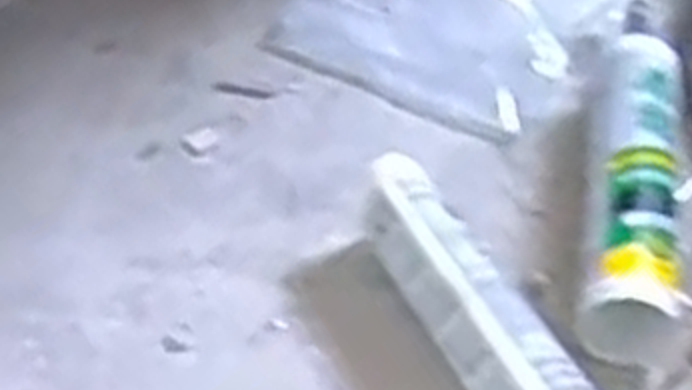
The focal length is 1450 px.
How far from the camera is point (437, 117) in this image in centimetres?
88.6

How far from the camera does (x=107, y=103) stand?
91.1cm

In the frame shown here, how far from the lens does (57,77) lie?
0.93m

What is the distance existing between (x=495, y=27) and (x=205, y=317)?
0.924 ft

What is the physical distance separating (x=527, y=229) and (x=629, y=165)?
0.251ft

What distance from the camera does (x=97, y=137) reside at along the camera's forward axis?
0.88 meters

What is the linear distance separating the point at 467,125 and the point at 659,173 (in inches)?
5.52

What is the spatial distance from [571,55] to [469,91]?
0.225 ft

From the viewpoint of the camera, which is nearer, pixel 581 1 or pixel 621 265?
pixel 621 265

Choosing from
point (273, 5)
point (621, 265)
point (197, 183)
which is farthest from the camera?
point (273, 5)

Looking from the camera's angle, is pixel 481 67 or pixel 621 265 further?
pixel 481 67

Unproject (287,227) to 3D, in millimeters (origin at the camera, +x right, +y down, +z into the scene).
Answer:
(-33, 18, 819)

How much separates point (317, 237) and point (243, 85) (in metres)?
0.14

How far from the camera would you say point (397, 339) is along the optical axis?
74.9 cm

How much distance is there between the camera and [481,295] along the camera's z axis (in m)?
0.71

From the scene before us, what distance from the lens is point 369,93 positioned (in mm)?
907

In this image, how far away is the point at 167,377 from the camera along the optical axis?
746 mm

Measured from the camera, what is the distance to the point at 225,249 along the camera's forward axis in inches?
31.80

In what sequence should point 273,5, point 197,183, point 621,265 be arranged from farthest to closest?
point 273,5, point 197,183, point 621,265

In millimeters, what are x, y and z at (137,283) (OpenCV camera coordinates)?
(-114, 48, 791)

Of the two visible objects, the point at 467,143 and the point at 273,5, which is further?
the point at 273,5

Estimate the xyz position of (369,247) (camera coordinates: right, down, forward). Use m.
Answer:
(0.012, 0.028, 0.778)

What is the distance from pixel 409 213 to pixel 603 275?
0.10 metres
